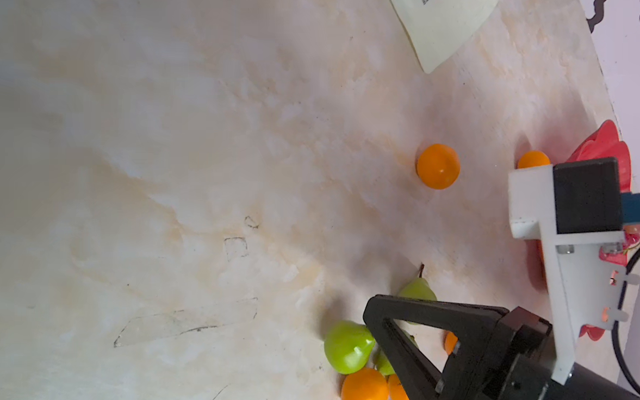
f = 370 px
Looking at this photo, would you say the green pear at x=347, y=345 is nearer to the camera than the point at x=32, y=144?
no
Can you tell if the point at x=109, y=368 is more than 390 mm away from the camera?
no
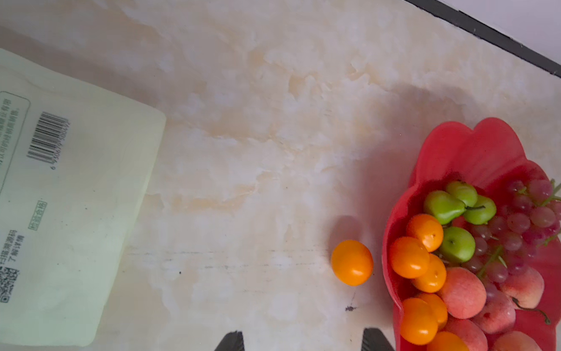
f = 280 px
Looking at this photo, would you say the point at x=362, y=66 is nearer to the camera than the white pouch at x=21, y=190?
no
Can you tell if the point at x=232, y=7 is more than 500 mm away from the camera?
no
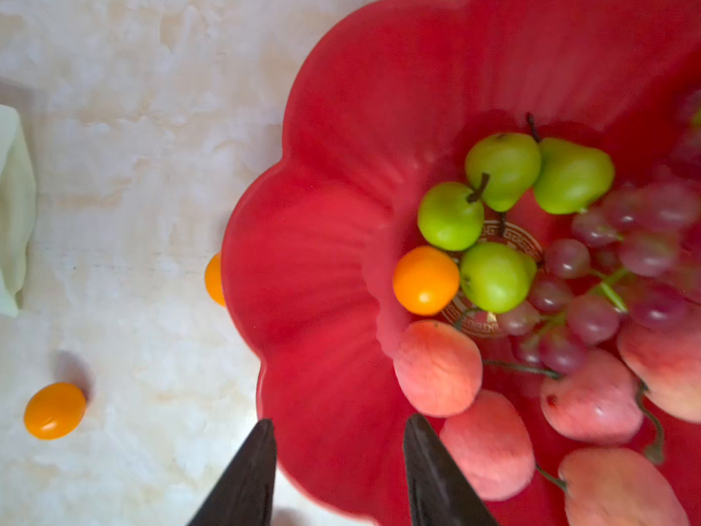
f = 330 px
Looking at this photo, would you say the point at x=7, y=299 is nearer to the camera than the fruit bowl at x=340, y=117?
no
Can you tell if the point at x=649, y=270 is more than 300 mm away from the camera?
no
